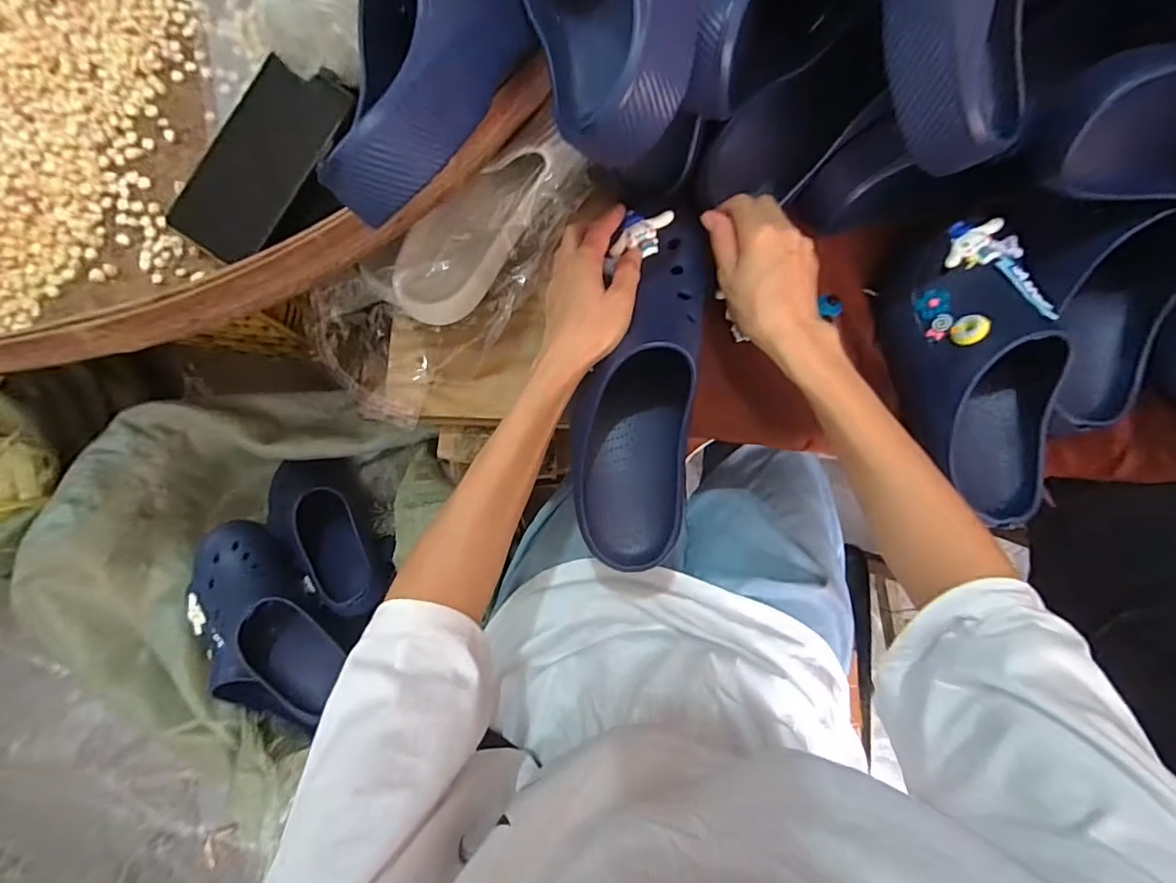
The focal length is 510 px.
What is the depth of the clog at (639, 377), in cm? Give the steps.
Opposite edges: (678, 207), (634, 572)
True span ~ 29.6 cm
Span in pixels = sqrt((678 - 634)**2 + (572 - 207)**2) = 368 px
Distance = focal length * true span / span in pixels = 510 * 29.6 / 368 = 41.0 cm
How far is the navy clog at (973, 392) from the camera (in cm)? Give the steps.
Opposite edges: (931, 234), (1027, 523)
True span ~ 25.4 cm
Span in pixels = sqrt((1027 - 931)**2 + (523 - 234)**2) = 305 px
Distance = focal length * true span / span in pixels = 510 * 25.4 / 305 = 42.5 cm
